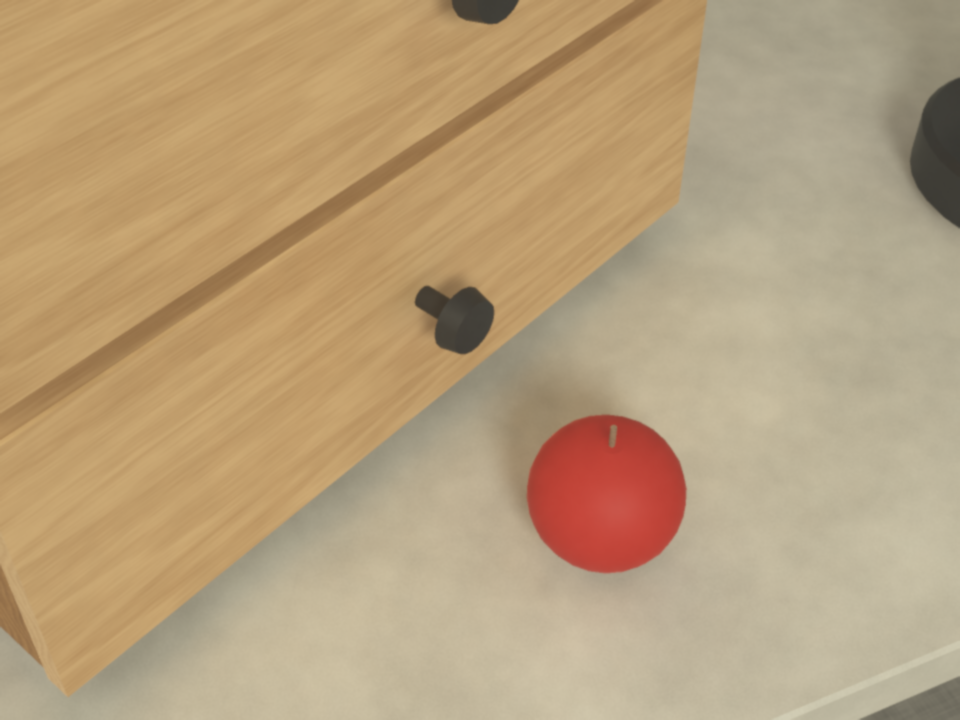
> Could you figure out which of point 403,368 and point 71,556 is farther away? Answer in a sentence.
The more distant is point 403,368.
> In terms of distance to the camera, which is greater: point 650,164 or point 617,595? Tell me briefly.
point 650,164
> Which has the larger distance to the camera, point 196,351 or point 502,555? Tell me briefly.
Point 502,555, I'd say.
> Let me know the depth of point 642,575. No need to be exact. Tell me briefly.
Approximately 55 centimetres.
